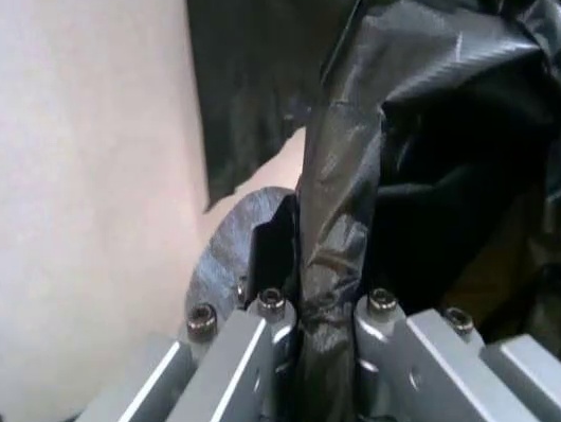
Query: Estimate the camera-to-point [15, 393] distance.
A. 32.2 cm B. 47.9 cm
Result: A
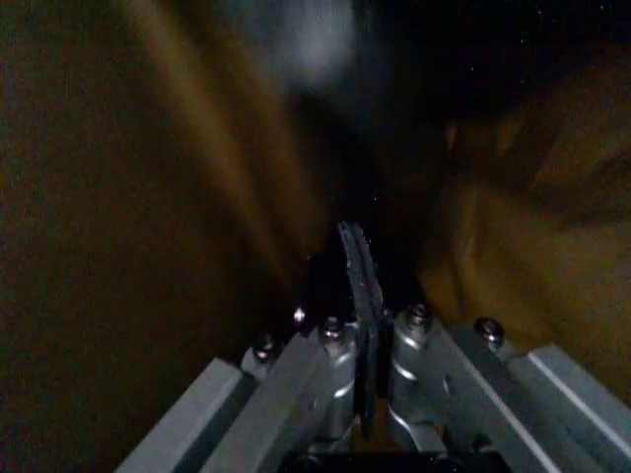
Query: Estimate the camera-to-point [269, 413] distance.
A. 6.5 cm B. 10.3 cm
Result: A
